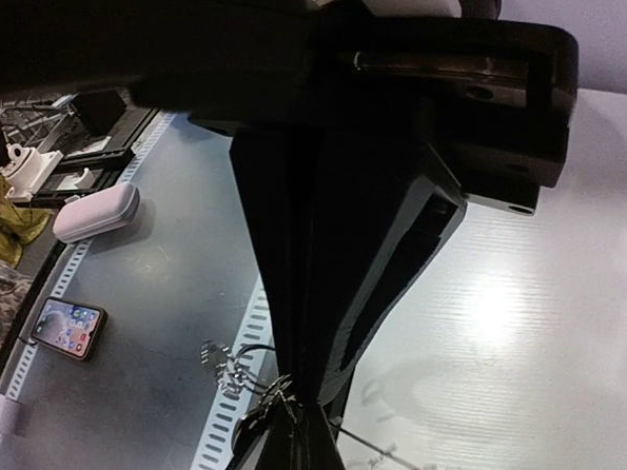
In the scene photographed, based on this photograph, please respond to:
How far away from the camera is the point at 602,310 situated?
0.27 metres

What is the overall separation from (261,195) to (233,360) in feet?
0.99

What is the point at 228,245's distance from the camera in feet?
1.45

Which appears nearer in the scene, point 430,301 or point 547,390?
point 547,390

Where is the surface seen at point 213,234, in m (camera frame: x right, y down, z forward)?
(-0.130, -0.001, 0.458)

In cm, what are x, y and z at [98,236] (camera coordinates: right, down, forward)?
(-35.6, 0.3, 52.7)

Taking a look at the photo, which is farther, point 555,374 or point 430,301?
point 430,301

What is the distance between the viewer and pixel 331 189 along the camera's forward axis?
0.07 metres

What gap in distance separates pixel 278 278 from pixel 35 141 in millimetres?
3983

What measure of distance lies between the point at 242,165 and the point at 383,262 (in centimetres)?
4.1

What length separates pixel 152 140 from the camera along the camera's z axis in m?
0.66

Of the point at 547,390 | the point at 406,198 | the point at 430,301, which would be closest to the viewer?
the point at 406,198

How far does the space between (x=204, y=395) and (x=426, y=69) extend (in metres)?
0.35

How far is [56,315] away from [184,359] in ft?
0.83

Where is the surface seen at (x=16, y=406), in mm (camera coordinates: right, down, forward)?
(-418, 244, 349)

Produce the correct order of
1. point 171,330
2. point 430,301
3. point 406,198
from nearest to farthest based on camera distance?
1. point 406,198
2. point 430,301
3. point 171,330

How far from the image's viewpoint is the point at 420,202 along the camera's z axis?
0.07 meters

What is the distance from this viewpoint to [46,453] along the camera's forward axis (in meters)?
0.31

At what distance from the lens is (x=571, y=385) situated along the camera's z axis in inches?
9.57

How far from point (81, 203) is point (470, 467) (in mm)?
640

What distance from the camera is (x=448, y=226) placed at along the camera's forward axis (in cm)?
10.5

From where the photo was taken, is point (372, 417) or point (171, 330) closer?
point (372, 417)

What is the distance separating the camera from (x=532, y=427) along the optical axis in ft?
0.77
